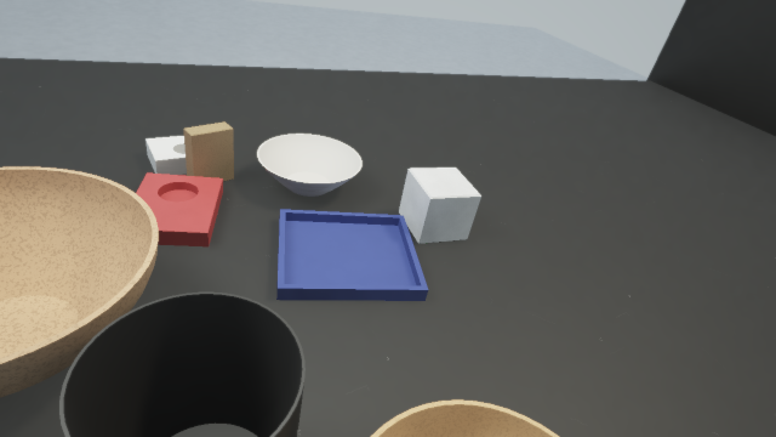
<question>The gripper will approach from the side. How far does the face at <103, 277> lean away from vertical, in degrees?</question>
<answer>approx. 45°</answer>
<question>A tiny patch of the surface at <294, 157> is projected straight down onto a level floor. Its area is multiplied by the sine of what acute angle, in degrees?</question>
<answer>approx. 44°</answer>
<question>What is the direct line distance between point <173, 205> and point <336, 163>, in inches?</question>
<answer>approx. 7.1 inches</answer>
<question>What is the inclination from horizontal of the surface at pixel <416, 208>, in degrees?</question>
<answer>approx. 90°</answer>
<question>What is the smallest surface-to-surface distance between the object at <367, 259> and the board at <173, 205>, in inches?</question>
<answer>approx. 2.2 inches</answer>
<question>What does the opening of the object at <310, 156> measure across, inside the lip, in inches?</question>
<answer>approx. 4.1 inches</answer>
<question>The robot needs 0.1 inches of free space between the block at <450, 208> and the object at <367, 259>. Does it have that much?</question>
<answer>yep</answer>
